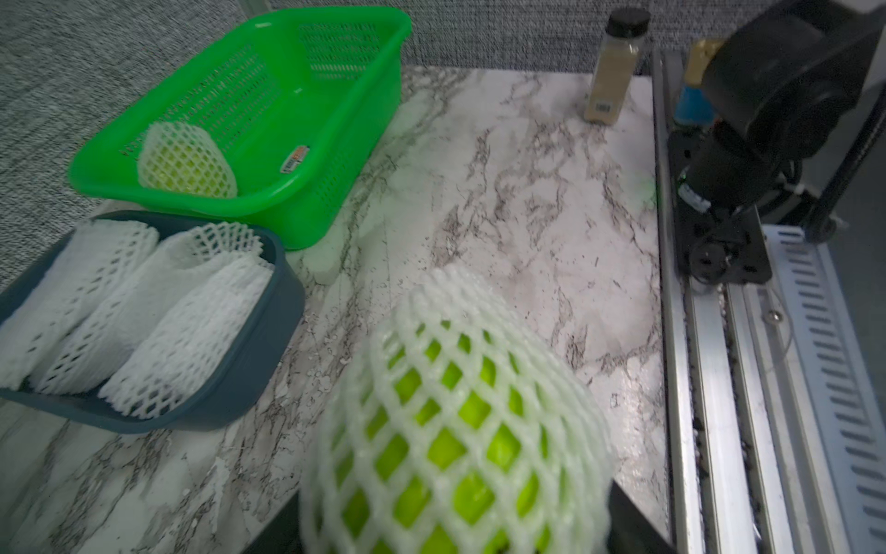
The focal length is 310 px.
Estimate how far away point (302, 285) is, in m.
0.316
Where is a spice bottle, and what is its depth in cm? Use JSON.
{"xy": [616, 67], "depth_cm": 35.0}
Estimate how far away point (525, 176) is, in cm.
37.2
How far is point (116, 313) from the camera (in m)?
0.233
